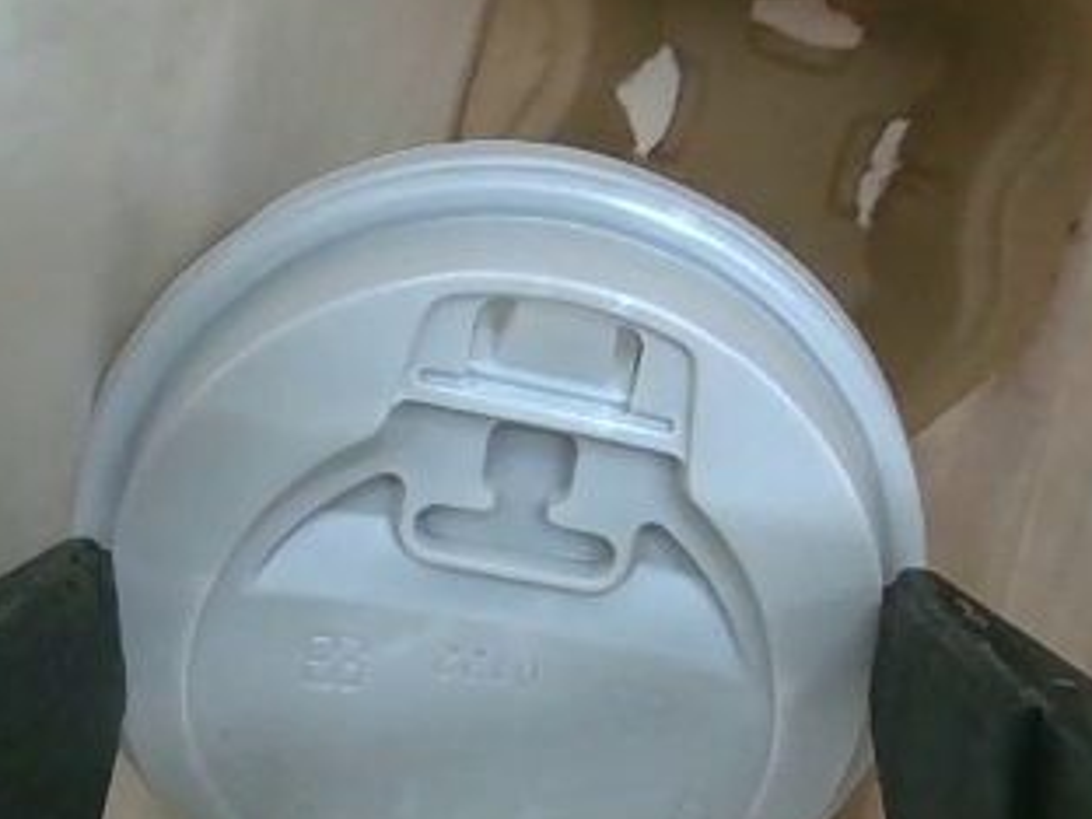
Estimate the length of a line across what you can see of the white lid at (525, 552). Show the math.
Actual span ≈ 7.7 cm
Edge pixels: (123, 646), (907, 463)
Apparent span = √((907 − 123)² + (646 − 463)²) = 805 px
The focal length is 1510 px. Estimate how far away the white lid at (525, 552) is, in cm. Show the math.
Distance from the camera = focal length × actual span ÷ apparent span = 1510 × 7.7 ÷ 805 = 14.4 cm
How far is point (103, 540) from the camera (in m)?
0.145
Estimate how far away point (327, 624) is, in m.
0.145
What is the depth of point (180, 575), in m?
0.142
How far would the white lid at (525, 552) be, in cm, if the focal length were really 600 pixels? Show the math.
Distance from the camera = focal length × actual span ÷ apparent span = 600 × 7.7 ÷ 805 = 5.7 cm
